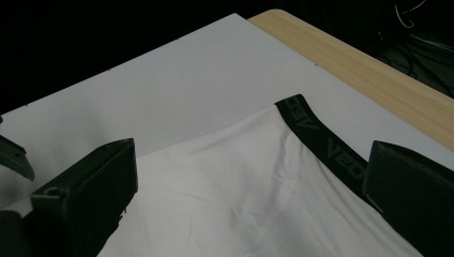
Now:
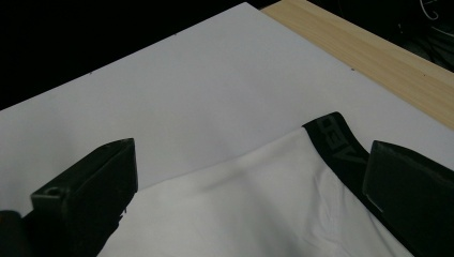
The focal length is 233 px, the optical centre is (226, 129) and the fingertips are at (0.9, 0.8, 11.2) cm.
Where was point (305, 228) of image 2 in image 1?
[274, 171]
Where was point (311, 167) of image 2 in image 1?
[279, 132]
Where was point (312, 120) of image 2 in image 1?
[282, 100]
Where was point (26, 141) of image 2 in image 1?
[62, 122]
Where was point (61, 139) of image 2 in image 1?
[91, 120]
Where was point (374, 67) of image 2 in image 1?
[334, 64]
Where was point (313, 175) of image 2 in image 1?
[281, 137]
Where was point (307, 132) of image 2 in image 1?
[278, 108]
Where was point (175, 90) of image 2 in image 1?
[178, 81]
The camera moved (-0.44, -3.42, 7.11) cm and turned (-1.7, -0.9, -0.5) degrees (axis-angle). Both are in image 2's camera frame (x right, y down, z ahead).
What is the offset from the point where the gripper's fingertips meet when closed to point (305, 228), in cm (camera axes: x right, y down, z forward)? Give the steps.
Same point in image 1: (274, 171)
Lens distortion: small
Without the rotation = (274, 171) rotated by (1.7, 0.9, 0.5) degrees = (277, 164)
Shift in y = 164 − 228 = -64 px
Pixels from centre = 164 − 129 = 35 px
Depth = (focal length × move down − pixels from centre × move ahead) ÷ shift = (233 × (-3.42) − 35 × 7.11) ÷ (-64) = (-796.86 − 248.85) ÷ (-64) = -1045.71 ÷ (-64) = 16.3 cm
Right of the camera = (x − centre x) × depth ÷ focal length = (305 − 226) × 16.3 ÷ 233 = 5.5 cm
Down from the camera = (y − centre y) × depth ÷ focal length = (228 − 129) × 16.3 ÷ 233 = 6.9 cm
From the fingertips = (right, down, depth) − fingertips = (5.5, 6.9, 16.3) − (0.9, 0.8, 11.2) = (4.6, 6.1, 5.1) cm
Would closing now pinch that exact spot? no
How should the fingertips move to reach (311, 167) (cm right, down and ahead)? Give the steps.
Same point in image 1: (279, 132)
Lens distortion: small
Without the rotation = (279, 132) rotated by (1.7, 0.9, 0.5) degrees = (283, 126)
Shift in y = 126 − 167 = -41 px
Pixels from centre = 126 − 129 = -3 px
Depth = (focal length × move down − pixels from centre × move ahead) ÷ shift = (233 × (-3.42) − (-3) × 7.11) ÷ (-41) = (-796.86 − (-21.33)) ÷ (-41) = -775.53 ÷ (-41) = 18.9 cm
Right of the camera = (x − centre x) × depth ÷ focal length = (311 − 226) × 18.9 ÷ 233 = 6.9 cm
Down from the camera = (y − centre y) × depth ÷ focal length = (167 − 129) × 18.9 ÷ 233 = 3.1 cm
From the fingertips = (right, down, depth) − fingertips = (6.9, 3.1, 18.9) − (0.9, 0.8, 11.2) = (6.0, 2.3, 7.7) cm
Would closing now pinch that exact spot? no
